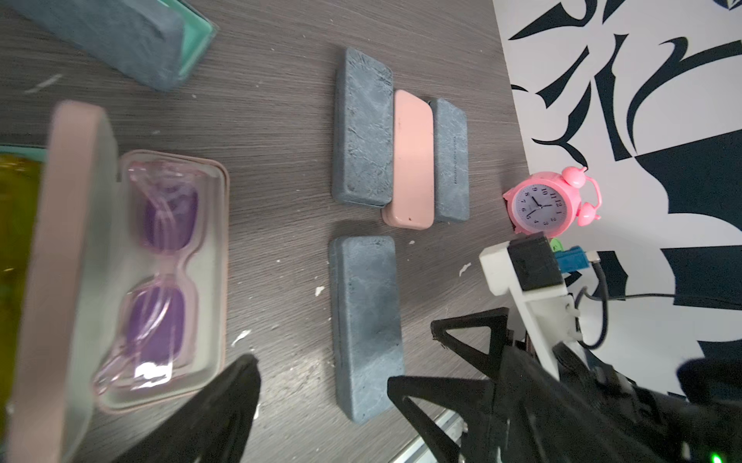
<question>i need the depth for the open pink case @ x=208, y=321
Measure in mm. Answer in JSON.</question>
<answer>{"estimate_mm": 207}</answer>
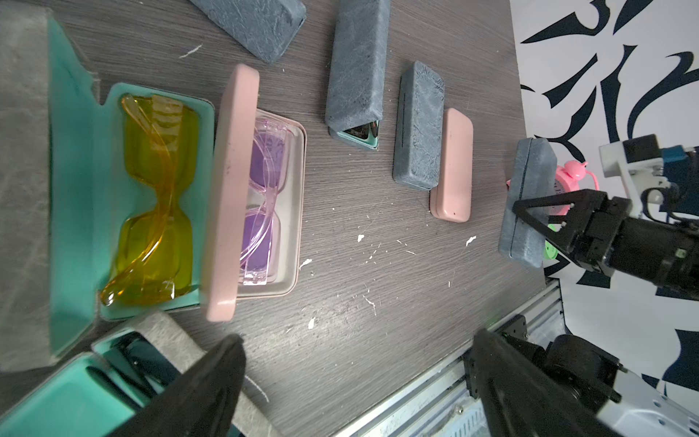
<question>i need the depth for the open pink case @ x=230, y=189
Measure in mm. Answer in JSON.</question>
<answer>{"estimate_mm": 155}</answer>
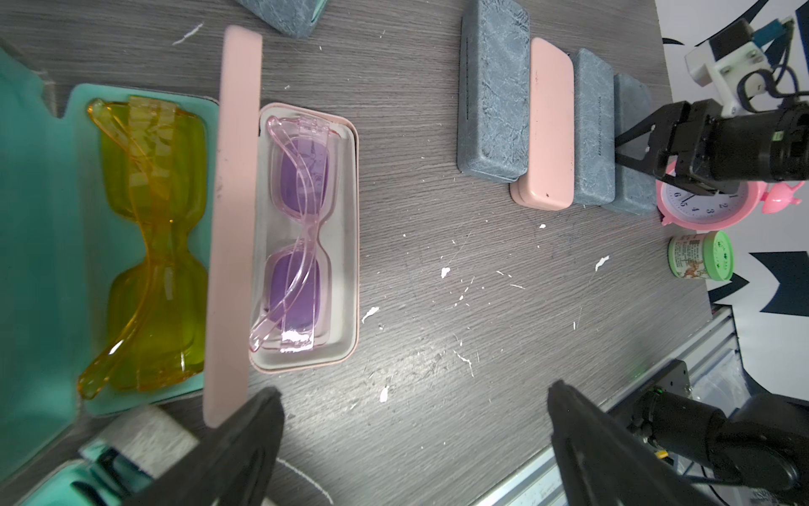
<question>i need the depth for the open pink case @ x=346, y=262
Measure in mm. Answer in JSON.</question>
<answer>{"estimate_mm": 214}</answer>
